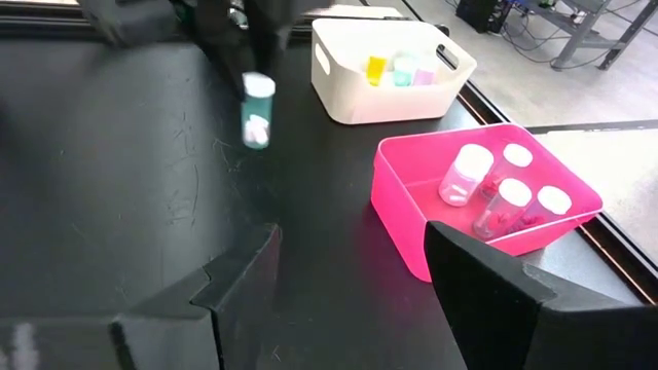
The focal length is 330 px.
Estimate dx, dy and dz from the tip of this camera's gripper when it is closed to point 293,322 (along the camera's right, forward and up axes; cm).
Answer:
(-3.6, 14.4, -8.7)

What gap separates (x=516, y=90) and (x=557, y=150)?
632mm

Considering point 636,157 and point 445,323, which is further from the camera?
point 636,157

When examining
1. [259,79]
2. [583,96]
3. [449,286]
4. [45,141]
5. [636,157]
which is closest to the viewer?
[449,286]

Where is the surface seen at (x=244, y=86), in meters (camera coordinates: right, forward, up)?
(-0.063, 0.257, 0.074)

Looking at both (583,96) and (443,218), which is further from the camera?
(583,96)

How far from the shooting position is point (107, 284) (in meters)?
0.251

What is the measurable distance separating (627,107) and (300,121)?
3130 millimetres

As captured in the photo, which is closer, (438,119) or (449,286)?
(449,286)

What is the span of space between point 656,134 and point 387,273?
3.021 meters

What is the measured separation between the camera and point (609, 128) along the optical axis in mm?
2262

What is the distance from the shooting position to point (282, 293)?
0.876 ft

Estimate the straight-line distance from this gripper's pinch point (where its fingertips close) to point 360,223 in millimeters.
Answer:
220

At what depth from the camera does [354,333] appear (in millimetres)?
254

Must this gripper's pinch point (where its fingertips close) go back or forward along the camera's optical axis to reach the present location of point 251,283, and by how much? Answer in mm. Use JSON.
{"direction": "back", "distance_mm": 33}

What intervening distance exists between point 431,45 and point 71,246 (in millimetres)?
494

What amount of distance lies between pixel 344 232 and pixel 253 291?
242 millimetres

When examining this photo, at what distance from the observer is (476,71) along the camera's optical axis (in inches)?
99.54

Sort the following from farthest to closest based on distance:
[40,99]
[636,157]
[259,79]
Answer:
[636,157] → [40,99] → [259,79]

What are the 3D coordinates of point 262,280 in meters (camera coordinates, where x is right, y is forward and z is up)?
(-0.016, 0.085, -0.025)

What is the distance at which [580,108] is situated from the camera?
7.786 ft

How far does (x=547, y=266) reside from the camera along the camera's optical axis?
321 millimetres

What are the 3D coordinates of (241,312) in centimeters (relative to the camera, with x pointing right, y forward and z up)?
(-1.8, 7.1, -2.7)

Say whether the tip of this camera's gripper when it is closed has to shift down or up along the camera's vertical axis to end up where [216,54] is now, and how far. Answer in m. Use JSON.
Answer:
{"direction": "up", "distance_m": 0.106}

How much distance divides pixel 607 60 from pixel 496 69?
121.0 cm

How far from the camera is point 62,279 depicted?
9.80 inches

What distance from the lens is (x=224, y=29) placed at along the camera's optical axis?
0.214m
